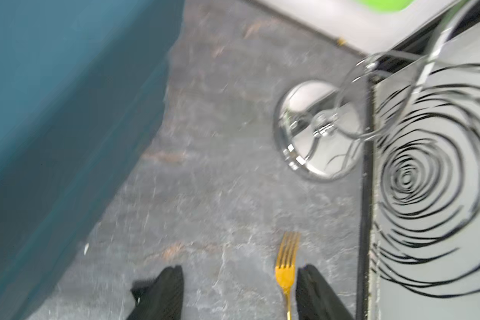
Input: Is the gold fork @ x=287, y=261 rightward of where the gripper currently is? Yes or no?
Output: yes
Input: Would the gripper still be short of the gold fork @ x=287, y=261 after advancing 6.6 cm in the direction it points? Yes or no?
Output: yes
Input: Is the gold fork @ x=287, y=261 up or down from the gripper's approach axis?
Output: down
